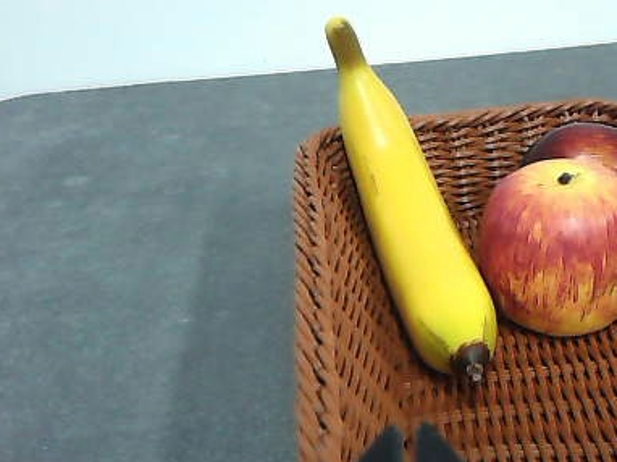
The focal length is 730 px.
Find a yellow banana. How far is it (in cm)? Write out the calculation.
Pixel: (411, 214)
Opposite edges: (365, 219), (437, 186)
Size in the image = sqrt((437 - 365)^2 + (219 - 186)^2) = 79 px
True size ≈ 3.8 cm
Distance from the camera = focal length * true size / size in the image = 730 * 3.8 / 79 = 35.1 cm
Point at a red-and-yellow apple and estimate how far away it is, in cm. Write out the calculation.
Pixel: (562, 243)
Opposite edges: (559, 160), (559, 335)
Size in the image = 335 - 160 = 175 px
True size ≈ 7.5 cm
Distance from the camera = focal length * true size / size in the image = 730 * 7.5 / 175 = 31.3 cm
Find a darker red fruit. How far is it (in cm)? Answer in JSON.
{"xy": [591, 144], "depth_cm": 35.2}
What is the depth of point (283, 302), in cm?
37.0
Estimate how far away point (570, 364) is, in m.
0.311
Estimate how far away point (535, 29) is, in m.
0.706
